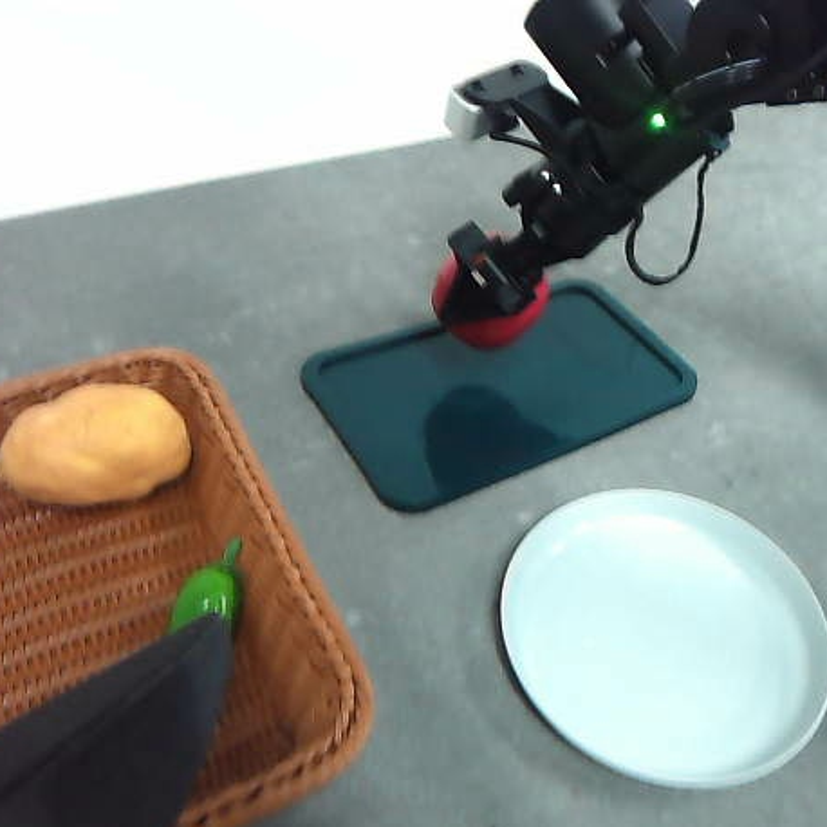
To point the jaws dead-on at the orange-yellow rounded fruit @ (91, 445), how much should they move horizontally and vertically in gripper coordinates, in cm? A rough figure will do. 24 cm left, 9 cm down
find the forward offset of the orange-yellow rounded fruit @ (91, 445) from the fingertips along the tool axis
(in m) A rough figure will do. approximately 0.30 m
